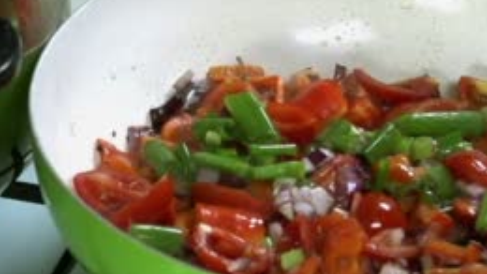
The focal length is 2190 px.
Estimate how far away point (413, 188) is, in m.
0.900
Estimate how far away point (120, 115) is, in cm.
96.7
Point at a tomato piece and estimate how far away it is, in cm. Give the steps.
Pixel: (308, 109)
Opposite edges: (276, 128), (341, 89)
Apparent size = √((341 − 276)² + (128 − 89)²) = 76 px
True size ≈ 3.3 cm
Depth = focal length × true size ÷ apparent size = 2190 × 3.3 ÷ 76 = 95.1 cm
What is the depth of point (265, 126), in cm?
93.4
